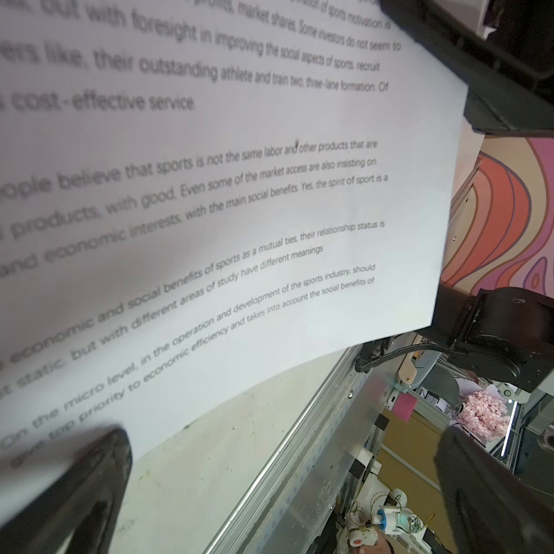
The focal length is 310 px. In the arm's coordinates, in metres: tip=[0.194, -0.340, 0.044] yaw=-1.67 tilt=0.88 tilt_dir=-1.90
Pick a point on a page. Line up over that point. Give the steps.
Page: at (143, 204)
Spot straight below the gripper: (194, 375)
Gap right in the image ≈ -0.002 m
Gap up in the image ≈ 0.065 m
Image right, in the arm's axes = (cos(yaw), sin(yaw)) = (cos(-1.67), sin(-1.67)) = (-0.099, -0.995)
Image up, in the arm's axes = (-sin(yaw), cos(yaw)) = (0.995, -0.099)
Move = gap right × image right + gap up × image up = -0.002 × (-0.099, -0.995) + 0.065 × (0.995, -0.099) = (0.065, -0.004) m
Target = tip + move = (0.194, -0.340) + (0.065, -0.004) = (0.259, -0.344) m
Distance to move = √(0.065² + (-0.004)²) = 0.065 m
Lined up to begin with (within 0.02 m)? 0.065 ≥ 0.02, so no
